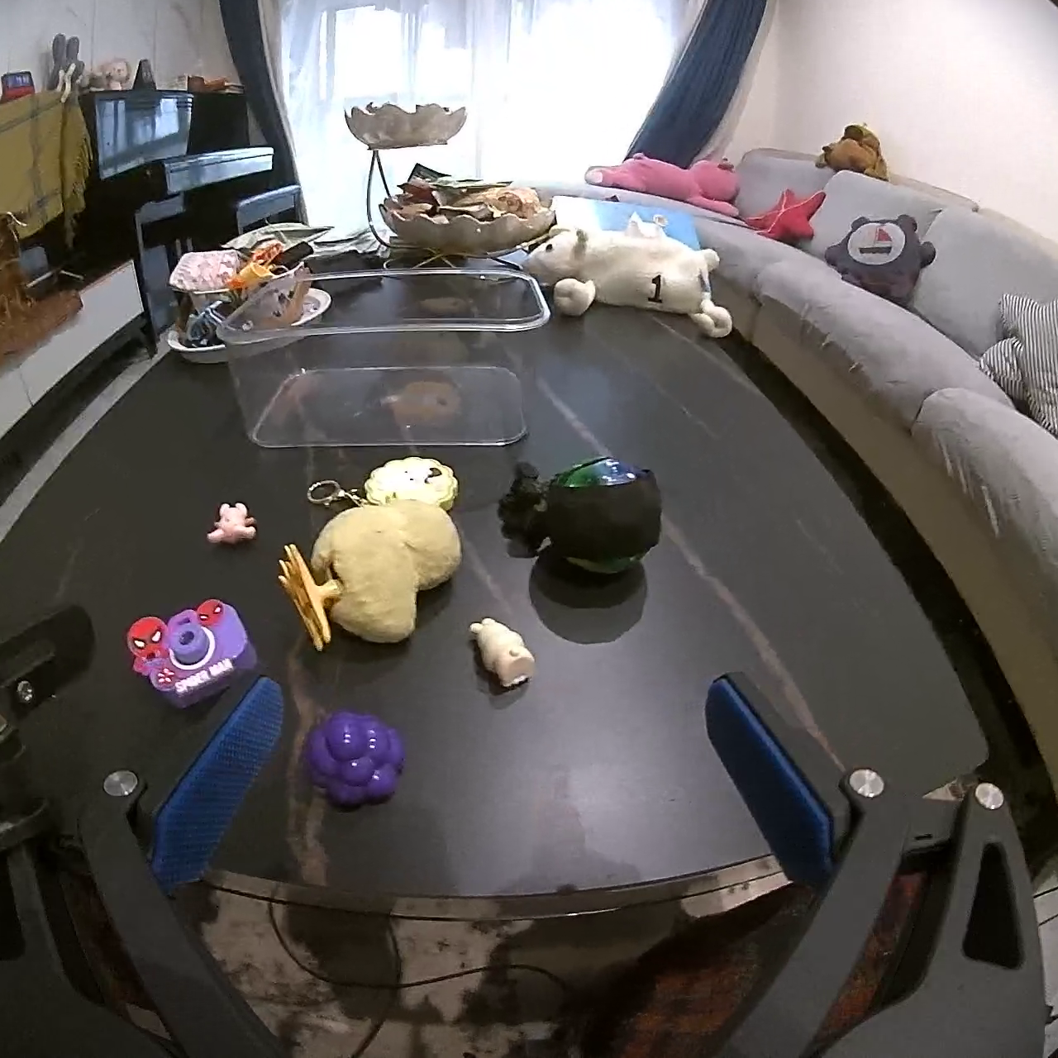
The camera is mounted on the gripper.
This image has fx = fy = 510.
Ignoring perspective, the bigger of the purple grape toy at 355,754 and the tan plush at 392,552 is the tan plush.
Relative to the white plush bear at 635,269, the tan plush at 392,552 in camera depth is closer.
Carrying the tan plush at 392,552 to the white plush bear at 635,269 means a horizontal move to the right in the frame.
